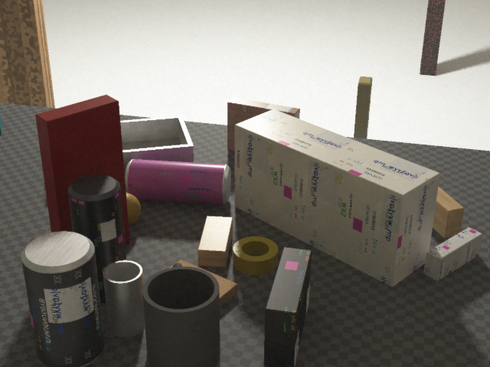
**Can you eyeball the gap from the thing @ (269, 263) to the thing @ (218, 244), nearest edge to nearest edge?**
0.3 inches.

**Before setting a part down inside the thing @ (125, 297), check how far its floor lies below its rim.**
2.5 inches.

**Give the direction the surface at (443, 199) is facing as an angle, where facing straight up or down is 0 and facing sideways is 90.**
1°.

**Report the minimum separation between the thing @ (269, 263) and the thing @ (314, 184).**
1.8 inches.

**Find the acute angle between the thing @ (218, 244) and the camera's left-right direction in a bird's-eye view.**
85°.

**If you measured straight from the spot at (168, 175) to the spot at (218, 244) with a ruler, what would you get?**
5.7 inches.

